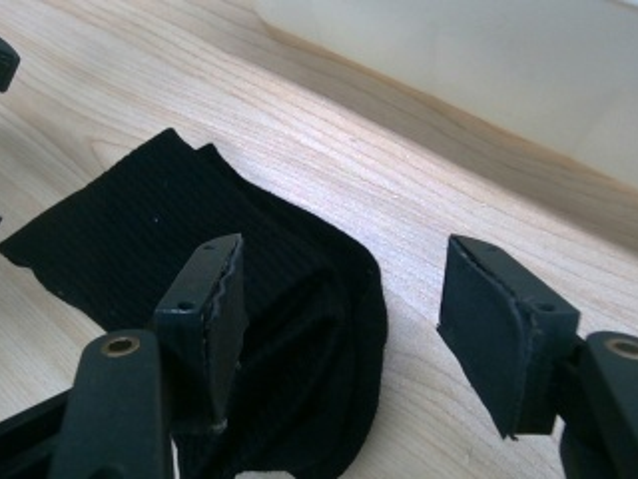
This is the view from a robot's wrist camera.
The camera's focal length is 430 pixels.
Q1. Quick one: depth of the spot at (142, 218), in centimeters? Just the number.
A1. 16.5

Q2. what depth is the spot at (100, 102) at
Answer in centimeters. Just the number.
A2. 22.3

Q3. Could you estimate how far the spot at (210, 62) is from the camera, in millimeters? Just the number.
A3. 217

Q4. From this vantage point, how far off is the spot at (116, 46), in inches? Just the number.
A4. 9.2

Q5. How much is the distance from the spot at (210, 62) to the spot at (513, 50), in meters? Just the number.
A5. 0.146

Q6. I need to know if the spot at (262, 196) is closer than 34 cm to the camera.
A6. yep

